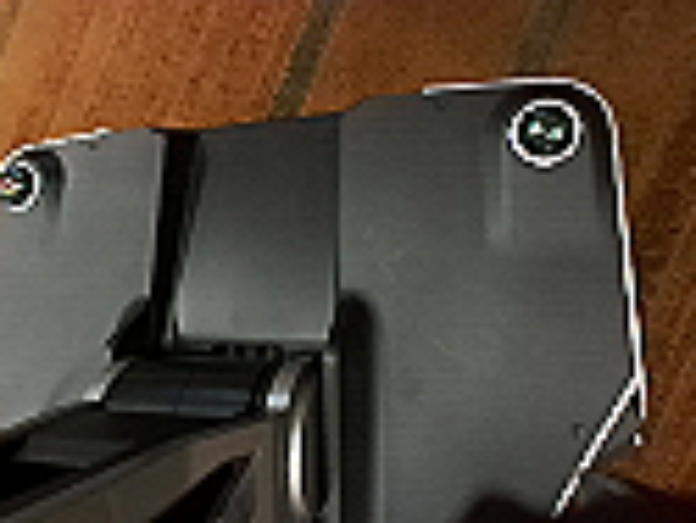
Operator: Tell me how far into the scene the spot at 526,230 sits, measured from the camera. Answer in m. Answer in JSON.
Robot: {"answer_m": 0.397}
Operator: Tell me how far into the scene the spot at 2,353 sits, measured from the camera. Answer in m. Answer in JSON.
Robot: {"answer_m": 0.524}
Operator: Tell me how far into the scene the spot at 108,86 sits, measured from the camera. Answer in m. Answer in JSON.
Robot: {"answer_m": 0.851}
Operator: Tell me how far into the scene the spot at 264,186 sits, measured from the camera. Answer in m. Answer in JSON.
Robot: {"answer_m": 0.506}
Operator: Tell me how far into the scene the spot at 214,353 sits, measured from the camera. Answer in m. Answer in JSON.
Robot: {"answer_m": 0.475}
Operator: Tell me how far into the scene the spot at 570,336 sits, measured from the camera. Answer in m. Answer in JSON.
Robot: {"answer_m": 0.377}
